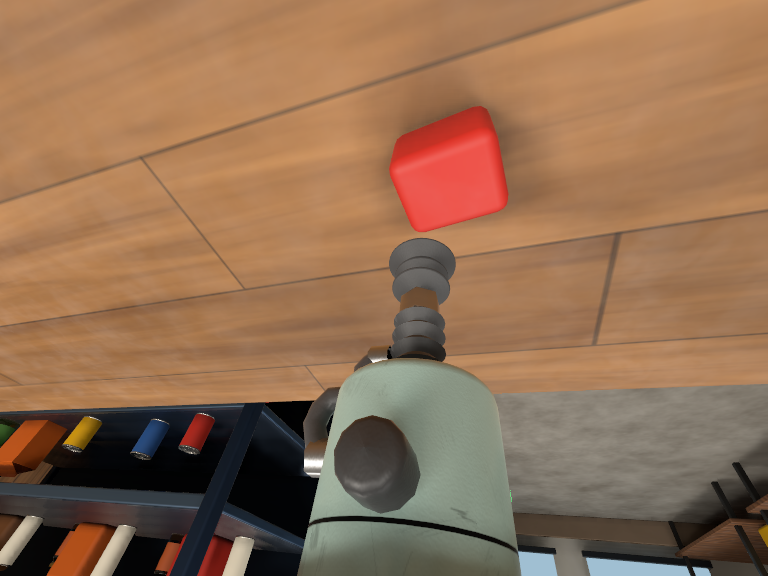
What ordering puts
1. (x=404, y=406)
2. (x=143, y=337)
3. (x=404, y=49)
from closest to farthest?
1. (x=404, y=406)
2. (x=404, y=49)
3. (x=143, y=337)

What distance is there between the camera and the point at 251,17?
17.9 centimetres

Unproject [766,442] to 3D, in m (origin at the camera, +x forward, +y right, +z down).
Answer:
(2.021, 2.357, 0.952)

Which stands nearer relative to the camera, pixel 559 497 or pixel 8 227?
pixel 8 227

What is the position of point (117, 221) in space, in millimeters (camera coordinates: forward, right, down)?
(292, -237, -59)

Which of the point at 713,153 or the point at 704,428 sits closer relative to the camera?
the point at 713,153

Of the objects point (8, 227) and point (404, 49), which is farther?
point (8, 227)

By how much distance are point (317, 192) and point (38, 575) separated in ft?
8.877

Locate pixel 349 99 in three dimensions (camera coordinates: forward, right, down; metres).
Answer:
(0.202, -0.021, -0.116)

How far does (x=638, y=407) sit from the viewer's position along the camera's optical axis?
1.913 meters

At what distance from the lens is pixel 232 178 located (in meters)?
0.249

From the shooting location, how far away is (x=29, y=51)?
20.4 cm

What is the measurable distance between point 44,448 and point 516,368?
2.073 metres

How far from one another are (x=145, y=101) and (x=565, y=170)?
28.1 cm

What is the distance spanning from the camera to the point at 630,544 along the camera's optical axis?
3395 millimetres

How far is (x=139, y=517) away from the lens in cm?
118.7

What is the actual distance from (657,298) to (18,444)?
88.31 inches

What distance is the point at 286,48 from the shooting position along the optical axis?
0.614 feet

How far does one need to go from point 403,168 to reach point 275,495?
1.887 metres

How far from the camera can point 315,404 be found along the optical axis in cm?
8.9

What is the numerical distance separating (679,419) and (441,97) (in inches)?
103.15

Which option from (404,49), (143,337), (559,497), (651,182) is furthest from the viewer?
(559,497)

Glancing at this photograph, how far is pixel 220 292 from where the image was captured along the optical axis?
1.127 ft
